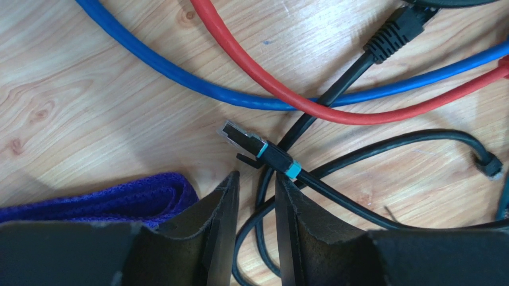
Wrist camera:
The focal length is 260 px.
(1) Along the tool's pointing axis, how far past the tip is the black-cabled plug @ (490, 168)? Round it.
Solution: 3 centimeters
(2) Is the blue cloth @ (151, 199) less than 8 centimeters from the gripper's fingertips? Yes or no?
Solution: Yes
